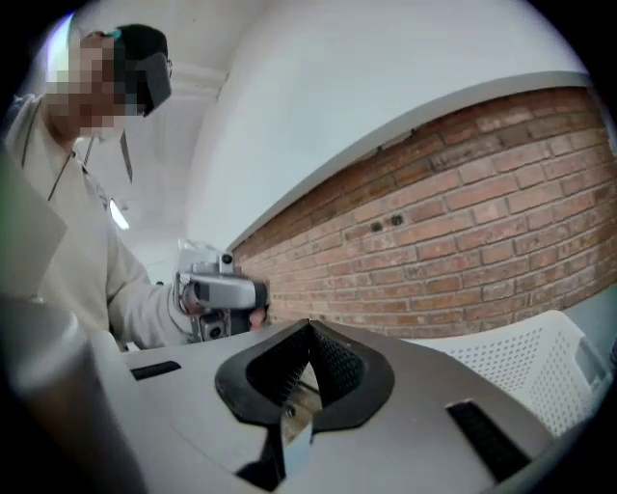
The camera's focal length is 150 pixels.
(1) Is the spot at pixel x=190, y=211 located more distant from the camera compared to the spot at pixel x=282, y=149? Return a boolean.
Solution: true
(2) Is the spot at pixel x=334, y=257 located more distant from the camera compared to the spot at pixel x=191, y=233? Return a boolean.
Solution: false
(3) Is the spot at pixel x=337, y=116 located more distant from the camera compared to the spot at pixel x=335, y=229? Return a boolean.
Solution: false
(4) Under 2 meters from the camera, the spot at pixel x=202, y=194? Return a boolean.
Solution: true
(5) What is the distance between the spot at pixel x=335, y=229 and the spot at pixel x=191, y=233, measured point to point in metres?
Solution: 2.717 meters
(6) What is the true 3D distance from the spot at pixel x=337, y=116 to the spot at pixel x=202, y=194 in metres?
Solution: 1.627 meters
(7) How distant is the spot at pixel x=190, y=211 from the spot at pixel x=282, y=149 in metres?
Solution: 2.390 meters
